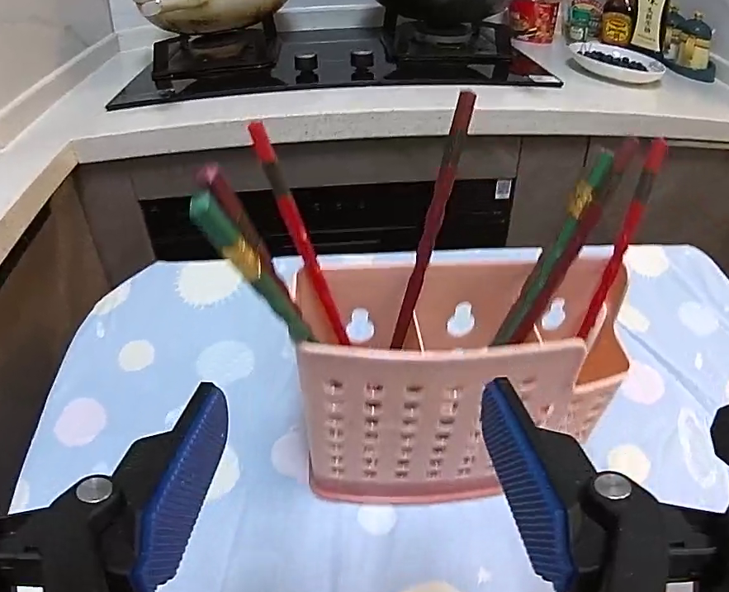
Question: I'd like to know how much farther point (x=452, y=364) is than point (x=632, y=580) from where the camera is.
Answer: Around 0.164 m

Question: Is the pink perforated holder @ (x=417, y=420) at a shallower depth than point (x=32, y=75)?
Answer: Yes

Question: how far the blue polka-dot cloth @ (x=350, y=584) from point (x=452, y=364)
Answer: Around 0.157 m

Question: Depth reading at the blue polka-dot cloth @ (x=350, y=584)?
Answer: Around 0.269 m

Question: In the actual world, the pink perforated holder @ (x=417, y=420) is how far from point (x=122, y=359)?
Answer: Around 0.273 m

